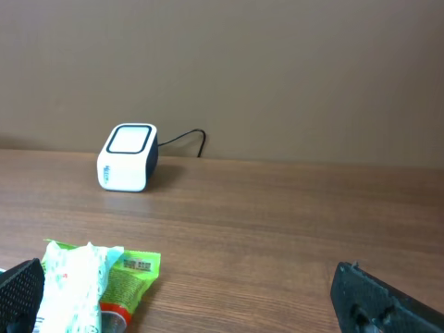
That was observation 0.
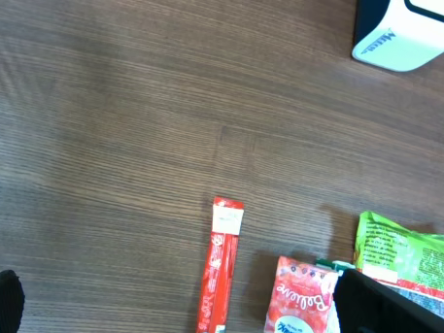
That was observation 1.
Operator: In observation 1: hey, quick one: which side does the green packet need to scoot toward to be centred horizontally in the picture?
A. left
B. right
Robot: A
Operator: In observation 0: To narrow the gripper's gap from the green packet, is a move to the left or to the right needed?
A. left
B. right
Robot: A
